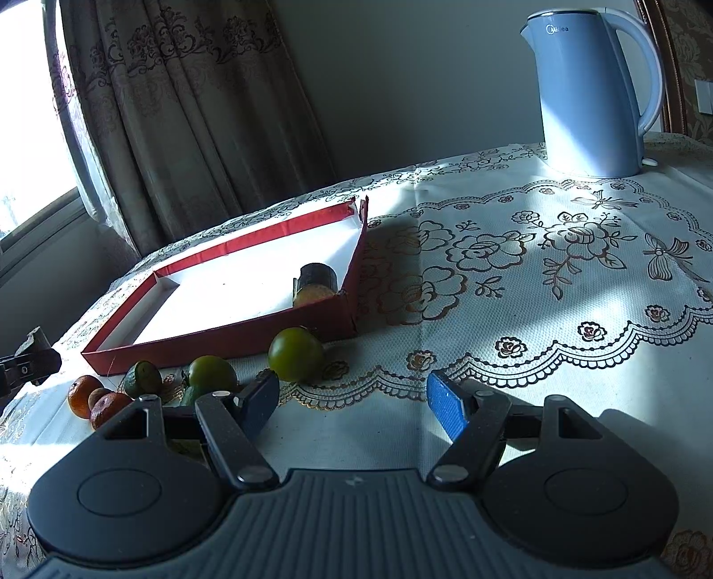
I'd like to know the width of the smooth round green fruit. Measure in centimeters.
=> 3.5
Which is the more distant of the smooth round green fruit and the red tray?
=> red tray
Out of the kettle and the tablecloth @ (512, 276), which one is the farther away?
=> kettle
